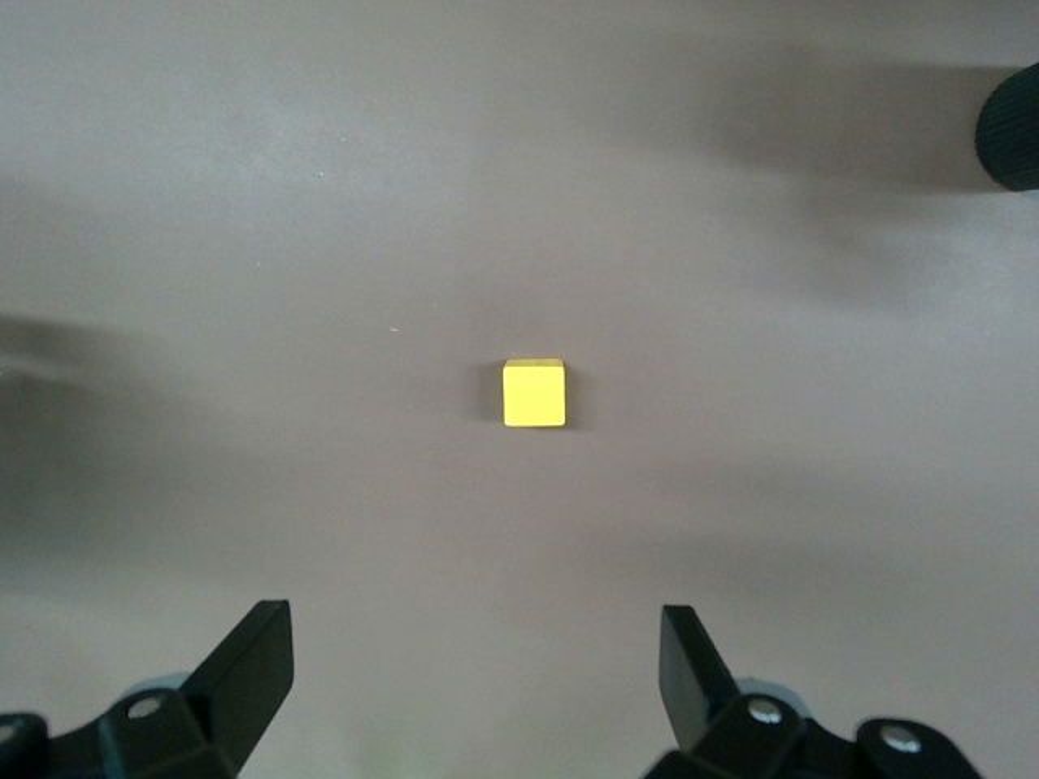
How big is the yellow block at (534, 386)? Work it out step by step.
Actual size ≈ 5.5 cm
Edge pixels: (534, 359), (534, 426)
Size in the image = 426 - 359 = 67 px
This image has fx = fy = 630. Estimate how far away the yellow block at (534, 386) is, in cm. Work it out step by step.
Distance = focal length · actual size / size in the image = 630 · 5.5 / 67 = 51.7 cm
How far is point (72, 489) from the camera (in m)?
0.595
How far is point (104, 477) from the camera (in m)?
0.592
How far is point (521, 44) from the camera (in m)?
0.512
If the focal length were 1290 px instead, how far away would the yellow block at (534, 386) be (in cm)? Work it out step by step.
Distance = focal length · actual size / size in the image = 1290 · 5.5 / 67 = 105.9 cm
